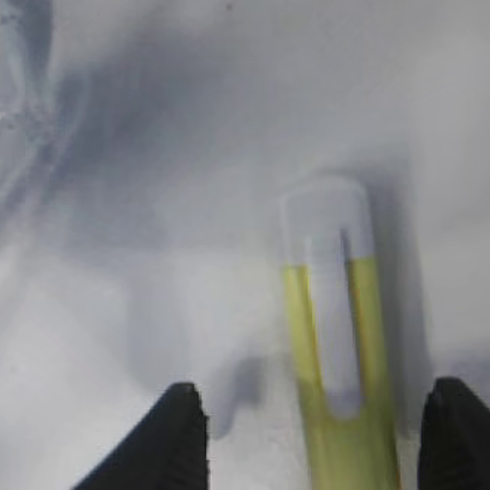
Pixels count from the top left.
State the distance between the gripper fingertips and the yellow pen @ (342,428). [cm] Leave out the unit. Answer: 0.7
